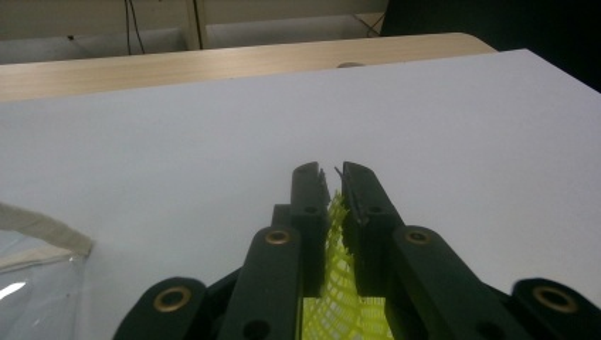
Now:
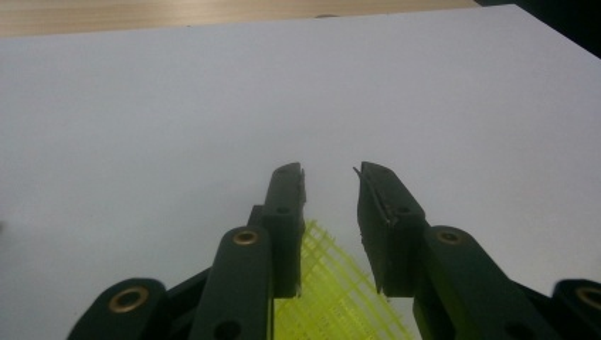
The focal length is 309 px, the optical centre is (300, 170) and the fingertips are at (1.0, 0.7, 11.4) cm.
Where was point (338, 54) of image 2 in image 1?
[358, 99]
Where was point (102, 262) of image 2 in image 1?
[165, 271]
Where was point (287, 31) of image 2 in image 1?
[314, 80]
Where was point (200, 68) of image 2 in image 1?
[241, 114]
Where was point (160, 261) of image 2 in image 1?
[210, 266]
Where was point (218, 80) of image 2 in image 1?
[256, 123]
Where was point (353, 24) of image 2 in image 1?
[373, 72]
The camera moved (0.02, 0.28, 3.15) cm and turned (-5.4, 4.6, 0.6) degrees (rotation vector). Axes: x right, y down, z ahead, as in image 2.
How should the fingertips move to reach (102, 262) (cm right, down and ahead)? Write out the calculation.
In image 1: (165, 271)
Lens distortion: small
Corrected for the turn = (165, 271) rotated by (5.4, -4.6, -0.6) degrees = (139, 244)
Parallax in x = 139 − 102 = 37 px
Pixels from centre = 139 − 300 = -161 px
Depth = (focal length × move right − pixels from centre × move ahead) ÷ parallax = (309 × 0.02 − (-161) × 3.15) ÷ 37 = (6.18 − (-507.15)) ÷ 37 = 513.33 ÷ 37 = 13.9 cm
Right of the camera = (x − centre x) × depth ÷ focal length = (102 − 300) × 13.9 ÷ 309 = -8.9 cm
Down from the camera = (y − centre y) × depth ÷ focal length = (262 − 170) × 13.9 ÷ 309 = 4.1 cm
From the fingertips = (right, down, depth) − fingertips = (-8.9, 4.1, 13.9) − (1.0, 0.7, 11.4) = (-9.9, 3.4, 2.5) cm
Between the fingers? no
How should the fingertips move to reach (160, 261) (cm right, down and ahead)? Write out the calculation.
In image 1: (210, 266)
Lens distortion: small
Corrected for the turn = (210, 266) rotated by (5.4, -4.6, -0.6) degrees = (186, 238)
Parallax in x = 186 − 160 = 26 px
Pixels from centre = 186 − 300 = -114 px
Depth = (focal length × move right − pixels from centre × move ahead) ÷ parallax = (309 × 0.02 − (-114) × 3.15) ÷ 26 = (6.18 − (-359.1)) ÷ 26 = 365.28 ÷ 26 = 14.0 cm
Right of the camera = (x − centre x) × depth ÷ focal length = (160 − 300) × 14.0 ÷ 309 = -6.3 cm
Down from the camera = (y − centre y) × depth ÷ focal length = (261 − 170) × 14.0 ÷ 309 = 4.1 cm
From the fingertips = (right, down, depth) − fingertips = (-6.3, 4.1, 14.0) − (1.0, 0.7, 11.4) = (-7.3, 3.4, 2.6) cm
Between the fingers? no
